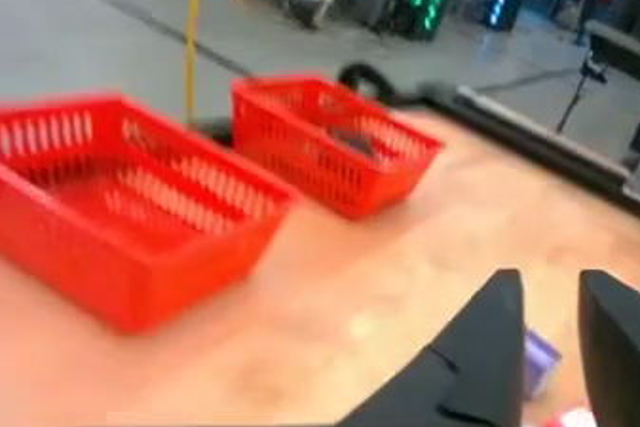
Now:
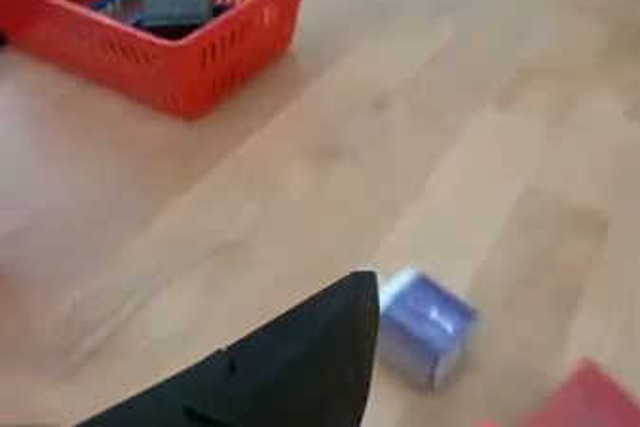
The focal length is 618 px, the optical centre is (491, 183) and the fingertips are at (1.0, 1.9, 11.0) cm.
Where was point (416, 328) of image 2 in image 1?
[526, 352]
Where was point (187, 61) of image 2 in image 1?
[377, 182]
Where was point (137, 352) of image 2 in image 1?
[346, 341]
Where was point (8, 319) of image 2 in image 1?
[259, 306]
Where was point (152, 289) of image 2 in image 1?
[349, 310]
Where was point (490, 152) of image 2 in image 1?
[545, 286]
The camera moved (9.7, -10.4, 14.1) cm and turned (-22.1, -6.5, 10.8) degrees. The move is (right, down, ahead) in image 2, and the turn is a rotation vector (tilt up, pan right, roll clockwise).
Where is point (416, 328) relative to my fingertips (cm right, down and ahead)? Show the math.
Match in image 1: (526, 352)
Lens distortion: small
Without the rotation = (526, 352) rotated by (22.1, 6.5, -10.8) degrees = (604, 95)
Shift in y = 95 - 328 = -233 px
Pixels from centre = 95 - 183 = -88 px
Depth = (focal length * move down - pixels from centre * move ahead) / shift = (618 * (-10.4) - (-88) * 14.1) / (-233) = (-6427.2 - (-1240.8)) / (-233) = -5186.4 / (-233) = 22.3 cm
Right of the camera = (x - centre x) * depth / focal length = (416 - 491) * 22.3 / 618 = -2.7 cm
Down from the camera = (y - centre y) * depth / focal length = (328 - 183) * 22.3 / 618 = 5.2 cm
From the fingertips = (right, down, depth) - fingertips = (-2.7, 5.2, 22.3) - (1.0, 1.9, 11.0) = (-3.7, 3.3, 11.3) cm
Between the fingers? no
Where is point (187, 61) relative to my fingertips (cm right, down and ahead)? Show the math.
Match in image 1: (377, 182)
Lens distortion: small
Without the rotation = (377, 182) rotated by (22.1, 6.5, -10.8) degrees = (422, -49)
Shift in x = 422 - 187 = 235 px
Pixels from centre = 422 - 491 = -69 px
Depth = (focal length * move right - pixels from centre * move ahead) / shift = (618 * 9.7 - (-69) * 14.1) / 235 = (5994.6 - (-972.9)) / 235 = 6967.5 / 235 = 29.6 cm
Right of the camera ≈ -14.7 cm
Down from the camera ≈ -5.9 cm
From the fingertips = (right, down, depth) - fingertips = (-14.7, -5.9, 29.6) - (1.0, 1.9, 11.0) = (-15.7, -7.8, 18.6) cm
Between the fingers? no
